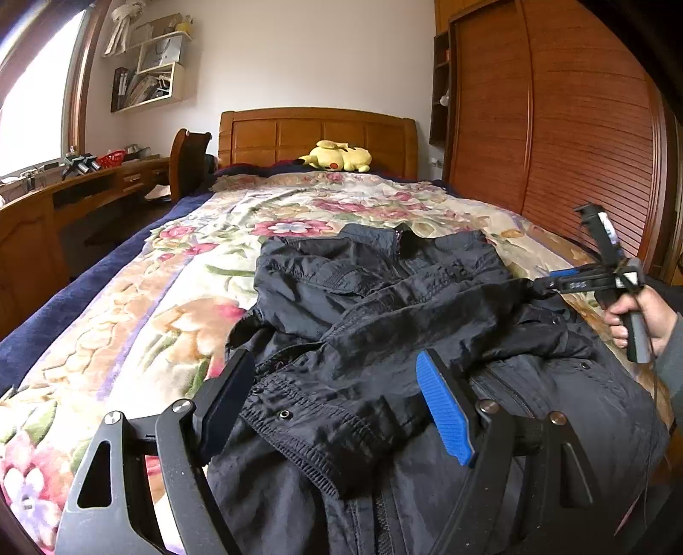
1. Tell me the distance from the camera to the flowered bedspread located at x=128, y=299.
32.7 centimetres
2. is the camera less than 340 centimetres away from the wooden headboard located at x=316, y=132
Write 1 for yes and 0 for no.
1
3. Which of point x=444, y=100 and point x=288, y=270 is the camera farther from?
point x=444, y=100
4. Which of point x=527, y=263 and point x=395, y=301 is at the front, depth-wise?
point x=395, y=301
